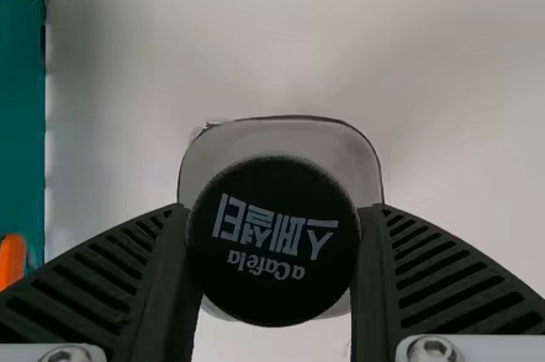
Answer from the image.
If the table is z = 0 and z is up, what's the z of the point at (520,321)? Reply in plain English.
Measured up from the table, the point at (520,321) is at 21.1 cm.
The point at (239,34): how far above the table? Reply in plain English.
Measured up from the table, the point at (239,34) is at 0.0 cm.
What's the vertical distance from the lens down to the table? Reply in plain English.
The lens's height over the table is 29.4 cm.
